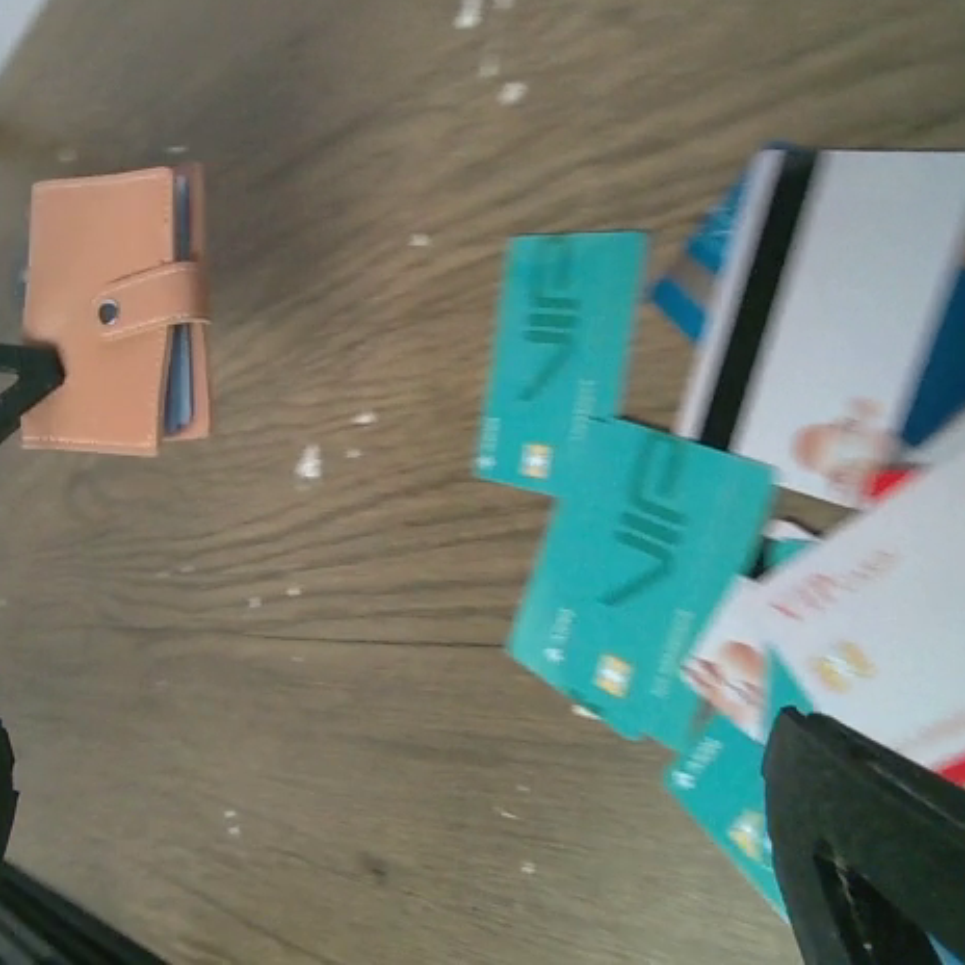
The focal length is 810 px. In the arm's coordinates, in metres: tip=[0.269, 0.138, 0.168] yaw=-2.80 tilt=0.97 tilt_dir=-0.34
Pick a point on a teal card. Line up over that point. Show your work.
Teal card: pixel (572, 288)
Where the gripper would land: (863, 655)
Gap right in the image ≈ -0.079 m
Gap up in the image ≈ 0.111 m
Image right, in the arm's axes = (cos(yaw), sin(yaw)) = (cos(-2.80), sin(-2.80)) = (-0.942, -0.335)
Image up, in the arm's axes = (-sin(yaw), cos(yaw)) = (0.335, -0.942)
Move = gap right · image right + gap up · image up = -0.079 · (-0.942, -0.335) + 0.111 · (0.335, -0.942) = (0.112, -0.078) m
New position = tip + move = (0.269, 0.138) + (0.112, -0.078) = (0.381, 0.060) m
Length of the move = √(0.112² + (-0.078)²) = 0.136 m
Lined up to begin with (within 0.02 m)? 0.136 ≥ 0.02, so no
